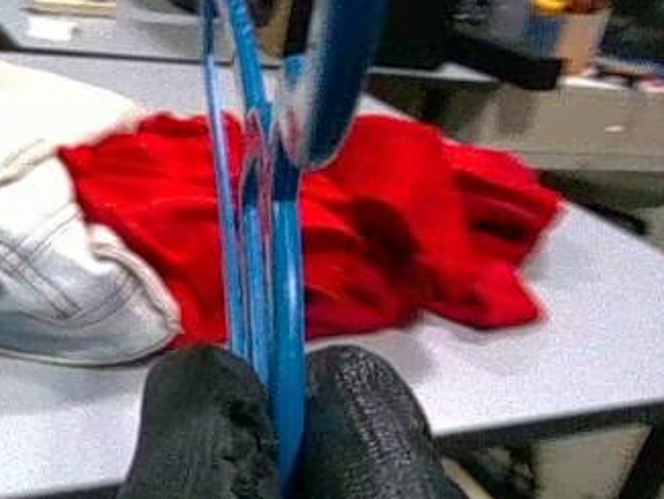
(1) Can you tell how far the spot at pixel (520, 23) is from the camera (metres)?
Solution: 1.262 m, roughly.
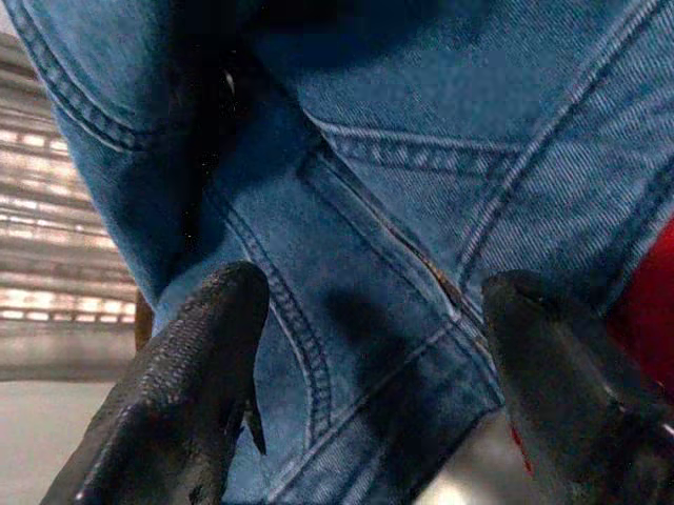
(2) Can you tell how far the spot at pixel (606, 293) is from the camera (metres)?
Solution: 0.097 m, roughly.
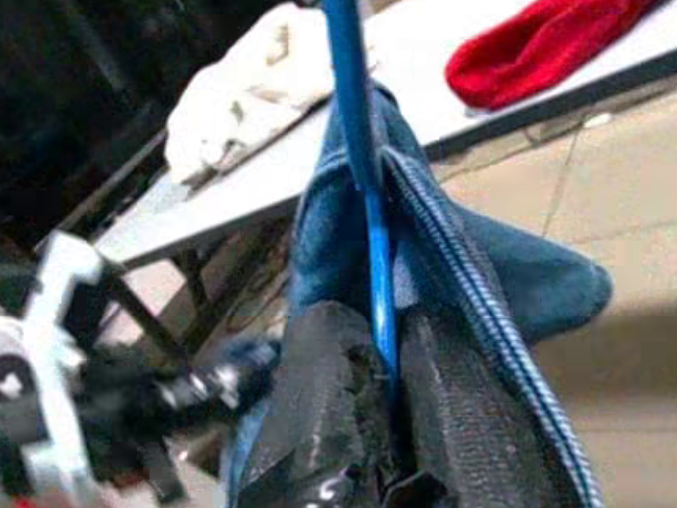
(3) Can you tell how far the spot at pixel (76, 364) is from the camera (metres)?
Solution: 0.285 m, roughly.
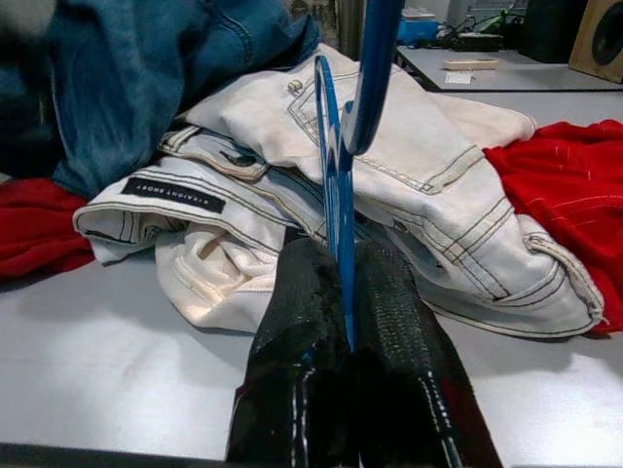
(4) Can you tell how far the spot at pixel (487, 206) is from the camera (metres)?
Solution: 0.204 m, roughly.
